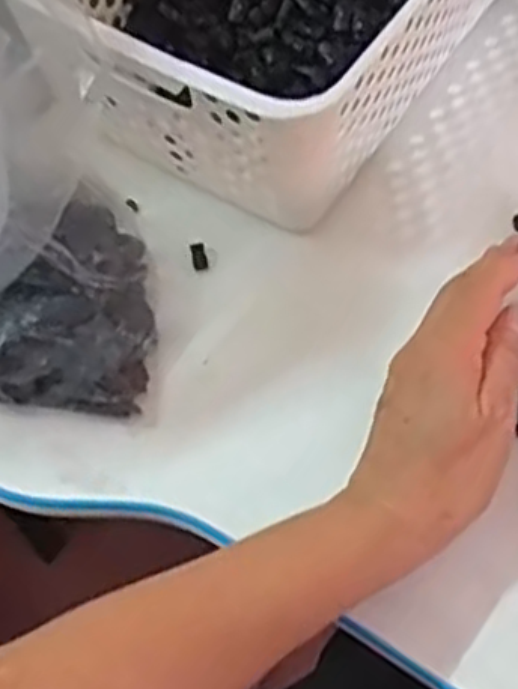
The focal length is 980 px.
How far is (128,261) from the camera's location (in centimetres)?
50.2

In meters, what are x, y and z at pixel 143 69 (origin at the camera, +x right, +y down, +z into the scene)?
(-0.051, -0.124, 0.451)

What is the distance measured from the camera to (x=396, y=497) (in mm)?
391

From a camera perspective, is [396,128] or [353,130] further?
[396,128]

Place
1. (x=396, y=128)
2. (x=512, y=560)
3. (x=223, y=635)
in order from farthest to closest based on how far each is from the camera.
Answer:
(x=396, y=128), (x=512, y=560), (x=223, y=635)

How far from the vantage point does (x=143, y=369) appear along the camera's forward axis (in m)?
0.484

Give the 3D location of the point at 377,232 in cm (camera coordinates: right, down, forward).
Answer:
(6.4, -6.0, 52.7)

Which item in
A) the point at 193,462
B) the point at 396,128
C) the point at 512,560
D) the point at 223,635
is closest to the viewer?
the point at 223,635

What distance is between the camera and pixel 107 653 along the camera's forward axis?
0.321m

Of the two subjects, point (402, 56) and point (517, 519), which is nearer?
point (517, 519)

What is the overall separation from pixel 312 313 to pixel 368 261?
0.044 m

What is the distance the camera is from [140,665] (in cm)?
32.3

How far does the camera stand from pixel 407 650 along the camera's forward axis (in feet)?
1.345

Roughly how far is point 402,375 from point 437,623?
0.108 metres

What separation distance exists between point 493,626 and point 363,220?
0.737ft

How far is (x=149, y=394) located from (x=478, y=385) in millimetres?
165

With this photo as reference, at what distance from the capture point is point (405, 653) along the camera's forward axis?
1.342 ft

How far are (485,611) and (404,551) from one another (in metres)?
0.059

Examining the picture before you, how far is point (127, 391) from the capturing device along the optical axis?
1.580 ft

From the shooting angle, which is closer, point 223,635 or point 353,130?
point 223,635

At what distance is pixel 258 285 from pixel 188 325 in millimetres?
42

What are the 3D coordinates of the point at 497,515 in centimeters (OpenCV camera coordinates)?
(10.9, 7.8, 43.9)

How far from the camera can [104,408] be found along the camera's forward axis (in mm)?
479
